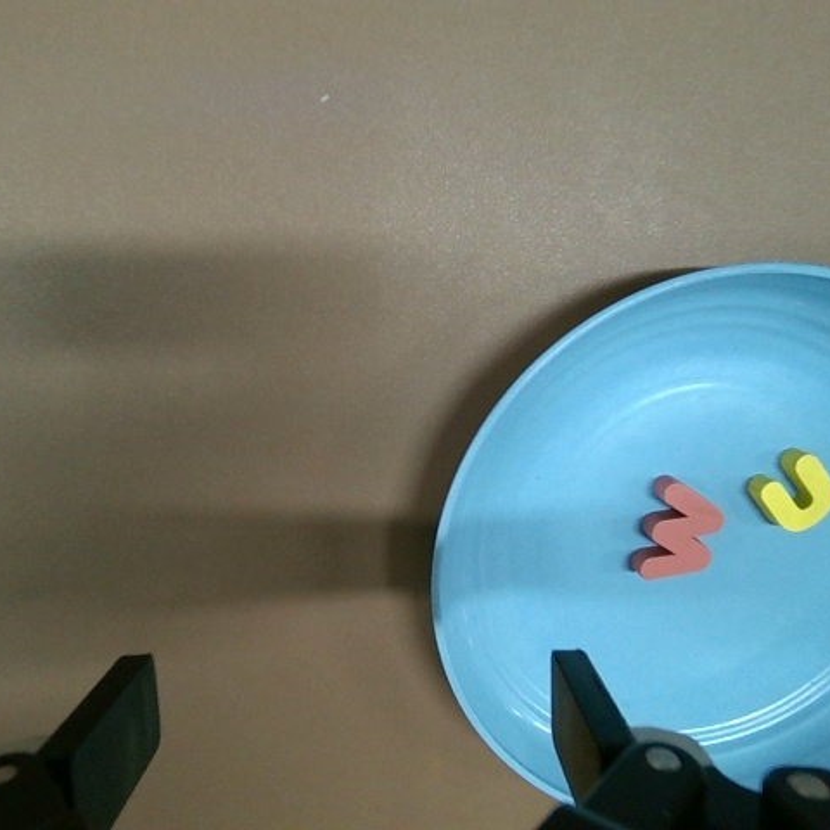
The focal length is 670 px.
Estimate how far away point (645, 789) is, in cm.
9.7
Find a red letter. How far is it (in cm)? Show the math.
Location: (678, 529)
Endpoints: (666, 577), (693, 489)
Span in pixels = √((693 - 666)² + (577 - 489)²) = 92 px
Physical span ≈ 3.2 cm
Depth = focal length · physical span / span in pixels = 670 · 3.2 / 92 = 23.3 cm
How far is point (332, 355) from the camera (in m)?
0.214
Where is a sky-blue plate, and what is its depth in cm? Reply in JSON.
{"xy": [569, 519], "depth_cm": 22.7}
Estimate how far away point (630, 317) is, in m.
0.198
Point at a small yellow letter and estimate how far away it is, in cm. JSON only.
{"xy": [799, 514], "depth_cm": 22.4}
